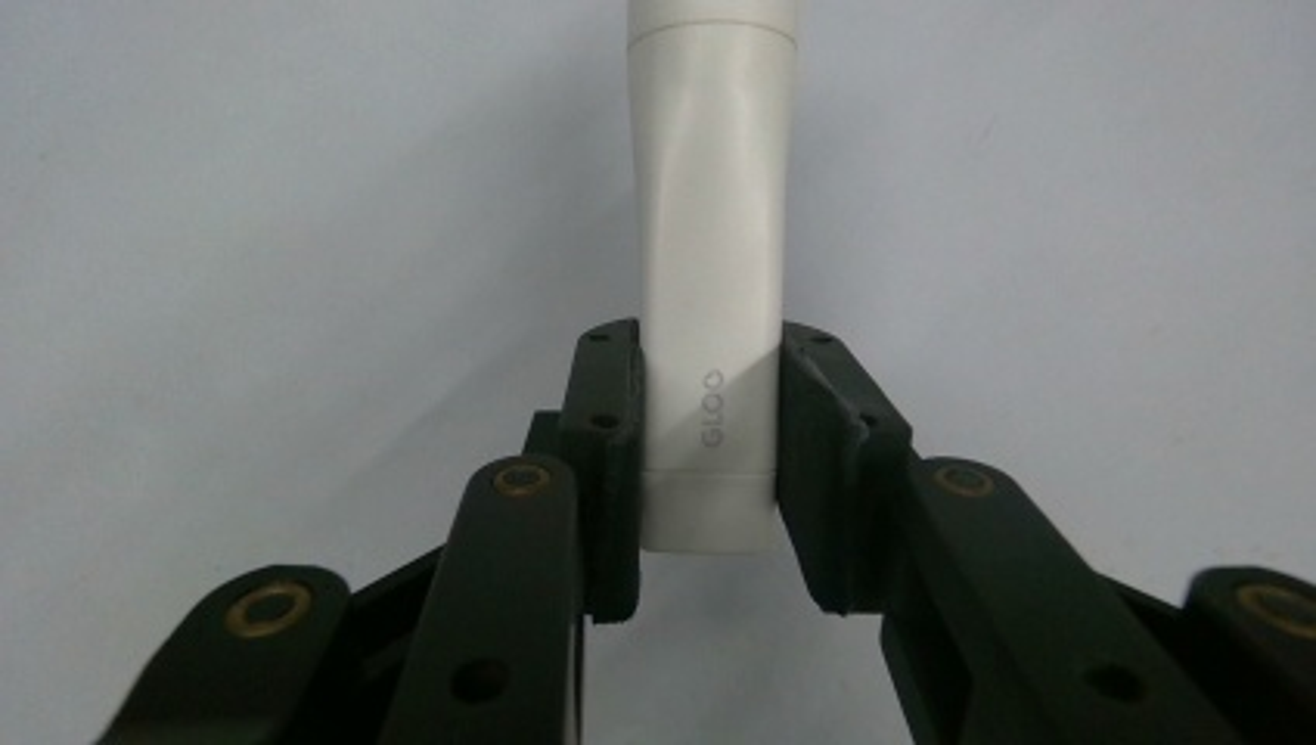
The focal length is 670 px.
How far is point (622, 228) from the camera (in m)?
0.137
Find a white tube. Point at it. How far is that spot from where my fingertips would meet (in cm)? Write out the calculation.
Where the fingertips would meet: pixel (719, 411), depth: about 11.2 cm
White tube: pixel (709, 45), depth: about 8.8 cm
Ahead = object depth - fingertip depth = 8.8 - 11.2 = -2.4 cm
Right of the fingertips: about -0.4 cm
Down from the fingertips: about -5.0 cm
Straight-line distance = sqrt(ahead^2 + right^2 + down^2) = sqrt((-2.4)^2 + (-0.4)^2 + (-5.0)^2) = 5.6 cm
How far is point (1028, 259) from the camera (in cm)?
13.7
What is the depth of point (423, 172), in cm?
13.7
